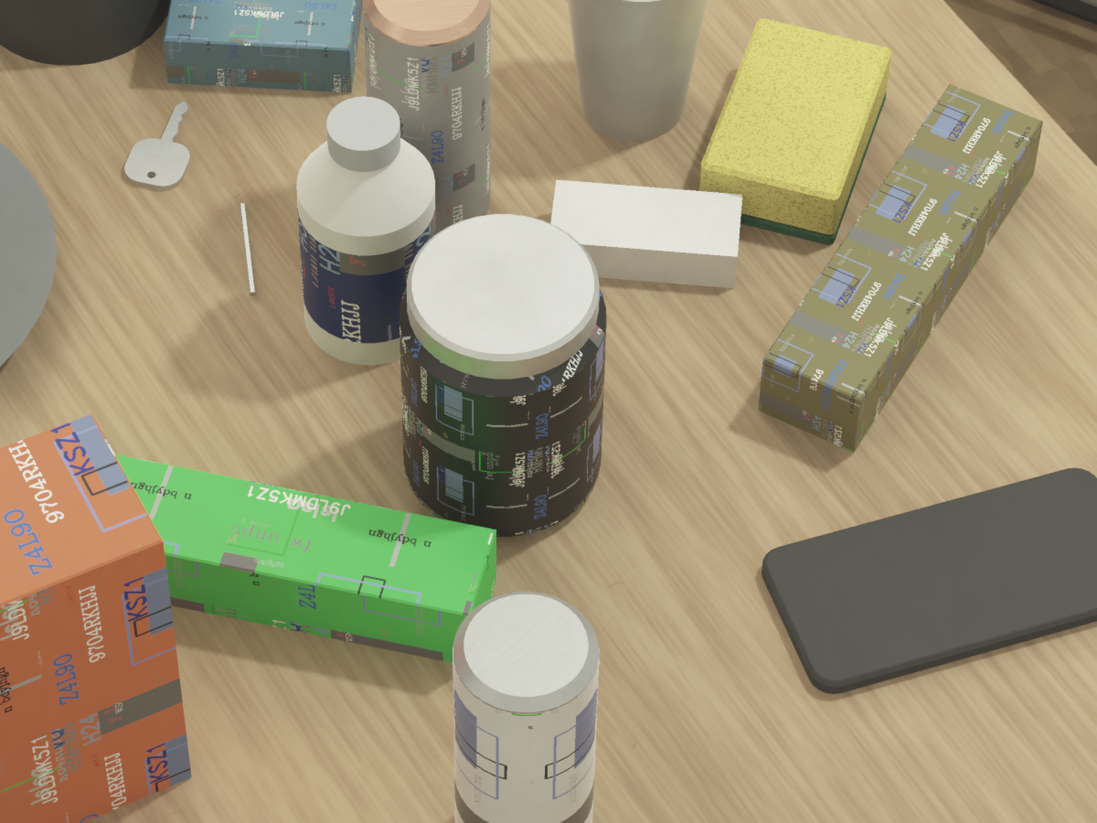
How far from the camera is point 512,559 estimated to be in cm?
150.1

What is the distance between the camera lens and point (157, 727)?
4.577ft

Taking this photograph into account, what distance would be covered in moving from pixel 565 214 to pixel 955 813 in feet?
1.083

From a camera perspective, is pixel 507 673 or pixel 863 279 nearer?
pixel 507 673

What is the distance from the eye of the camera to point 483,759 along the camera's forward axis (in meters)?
1.332

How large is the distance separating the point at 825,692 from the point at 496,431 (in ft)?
0.556

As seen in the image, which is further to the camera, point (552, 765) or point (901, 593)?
point (901, 593)

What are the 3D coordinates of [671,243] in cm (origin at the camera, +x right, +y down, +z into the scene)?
(5.3, -7.3, 158.0)

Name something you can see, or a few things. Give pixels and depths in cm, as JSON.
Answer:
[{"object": "box", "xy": [315, 560], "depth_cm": 145.4}, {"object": "can", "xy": [437, 91], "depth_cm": 152.5}]

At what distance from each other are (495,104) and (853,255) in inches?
7.83

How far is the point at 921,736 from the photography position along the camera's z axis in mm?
1449

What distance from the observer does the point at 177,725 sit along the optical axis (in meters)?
1.401

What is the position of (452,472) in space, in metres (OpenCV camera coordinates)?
(-0.039, 0.025, 1.474)

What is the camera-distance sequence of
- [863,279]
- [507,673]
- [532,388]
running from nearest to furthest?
[507,673] → [532,388] → [863,279]

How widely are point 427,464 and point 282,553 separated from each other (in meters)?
0.073

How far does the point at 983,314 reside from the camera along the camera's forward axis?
5.202 ft

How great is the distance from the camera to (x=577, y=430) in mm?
1466

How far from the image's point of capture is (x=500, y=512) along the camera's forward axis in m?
1.487
